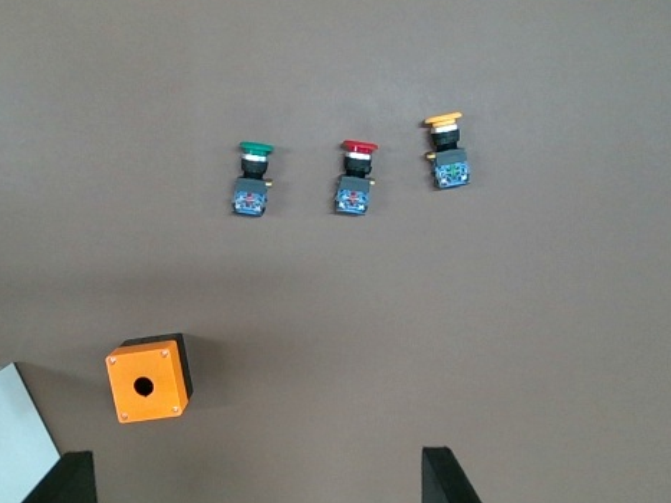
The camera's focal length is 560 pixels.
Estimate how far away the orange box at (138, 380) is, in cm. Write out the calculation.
Actual size ≈ 8.5 cm
Edge pixels: (110, 386), (188, 371)
Size in pixels = √((188 - 110)² + (386 - 371)²) = 79 px
Distance from the camera = focal length × actual size / size in pixels = 560 × 8.5 / 79 = 60.3 cm
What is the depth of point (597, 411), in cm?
65.6
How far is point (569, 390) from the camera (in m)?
0.653
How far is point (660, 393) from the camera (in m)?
0.650
